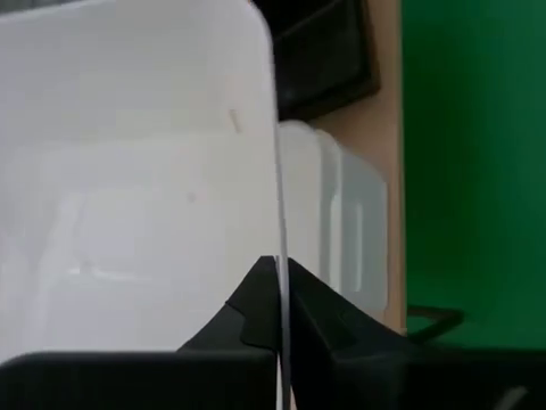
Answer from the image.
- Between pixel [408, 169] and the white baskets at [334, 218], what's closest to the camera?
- the white baskets at [334, 218]
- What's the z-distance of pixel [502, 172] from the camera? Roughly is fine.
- 36 cm
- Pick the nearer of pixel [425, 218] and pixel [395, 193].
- pixel [395, 193]
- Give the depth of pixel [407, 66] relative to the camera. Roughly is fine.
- 43 cm
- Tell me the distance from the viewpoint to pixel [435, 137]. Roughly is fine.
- 41 cm
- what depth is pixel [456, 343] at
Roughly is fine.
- 38 cm
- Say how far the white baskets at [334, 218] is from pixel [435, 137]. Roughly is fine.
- 27 cm
